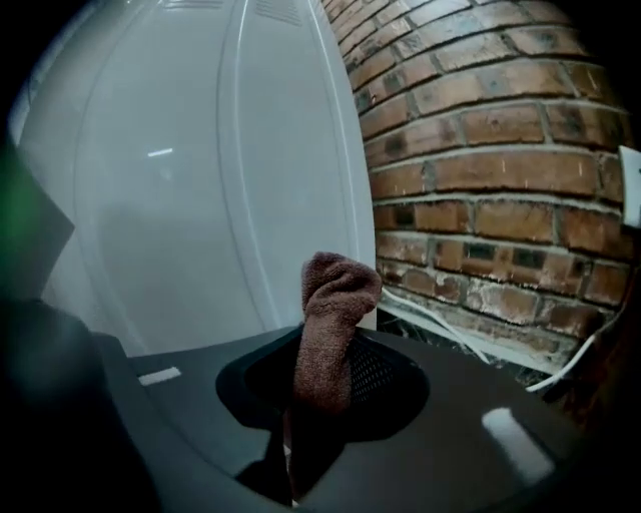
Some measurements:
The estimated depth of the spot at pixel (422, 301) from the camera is 24.8 cm.
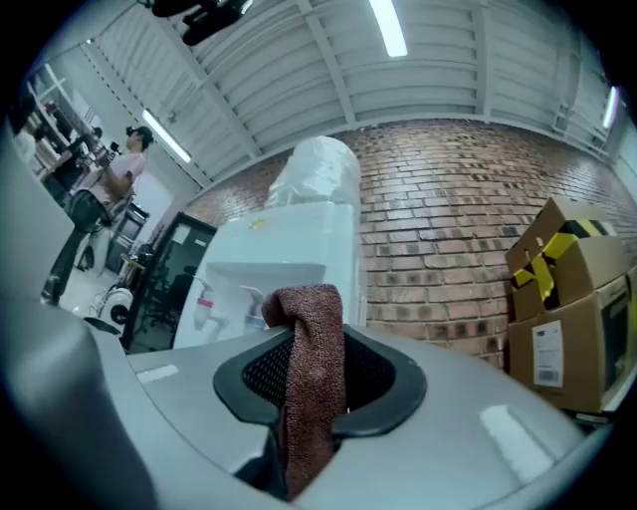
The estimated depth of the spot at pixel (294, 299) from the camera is 9.8 cm.
